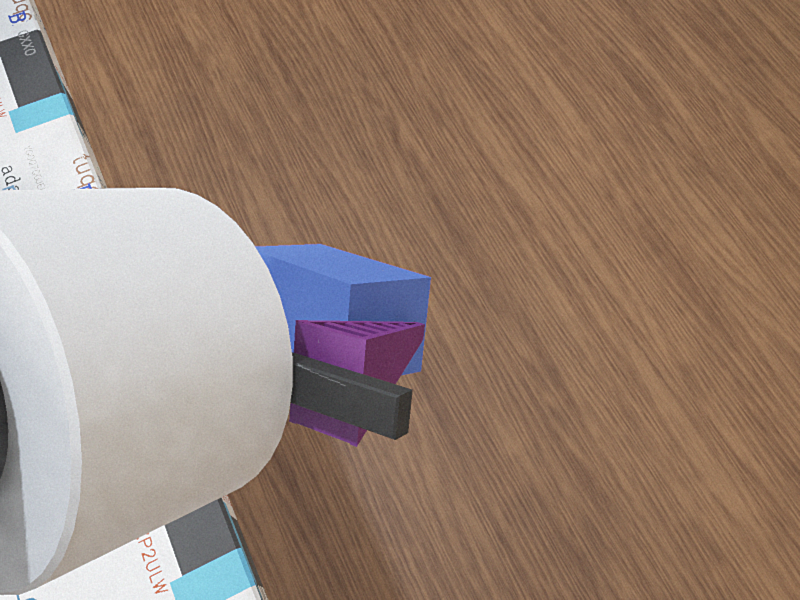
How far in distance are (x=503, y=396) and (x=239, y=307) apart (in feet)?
3.112

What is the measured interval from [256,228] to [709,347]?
0.733m

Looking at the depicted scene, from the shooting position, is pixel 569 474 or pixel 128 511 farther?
pixel 569 474

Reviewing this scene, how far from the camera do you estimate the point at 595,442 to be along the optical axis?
1.041 m

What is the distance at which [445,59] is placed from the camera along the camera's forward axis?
4.379 feet

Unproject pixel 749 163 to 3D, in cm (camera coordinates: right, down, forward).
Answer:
(60.1, -23.5, 124.8)

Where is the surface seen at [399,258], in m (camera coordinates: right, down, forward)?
(-0.001, -0.066, 1.161)

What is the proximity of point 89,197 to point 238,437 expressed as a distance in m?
0.057

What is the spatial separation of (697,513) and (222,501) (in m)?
0.833

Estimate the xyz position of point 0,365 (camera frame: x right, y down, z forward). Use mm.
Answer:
(-69, 11, 125)

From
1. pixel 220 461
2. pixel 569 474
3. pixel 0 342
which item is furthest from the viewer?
pixel 569 474

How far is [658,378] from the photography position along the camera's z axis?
1.083 metres

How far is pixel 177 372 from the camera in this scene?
0.133 meters

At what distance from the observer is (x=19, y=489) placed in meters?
0.127

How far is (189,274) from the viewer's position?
142 mm

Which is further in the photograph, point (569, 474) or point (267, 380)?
point (569, 474)

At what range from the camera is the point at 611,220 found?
119.6 cm

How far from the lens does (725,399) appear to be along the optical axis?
3.514ft

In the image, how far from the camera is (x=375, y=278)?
20.9cm

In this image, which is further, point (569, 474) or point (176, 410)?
point (569, 474)

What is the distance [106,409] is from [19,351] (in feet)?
0.057

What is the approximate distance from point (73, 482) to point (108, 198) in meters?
0.059

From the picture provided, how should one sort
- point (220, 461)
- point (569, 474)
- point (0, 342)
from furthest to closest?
1. point (569, 474)
2. point (220, 461)
3. point (0, 342)
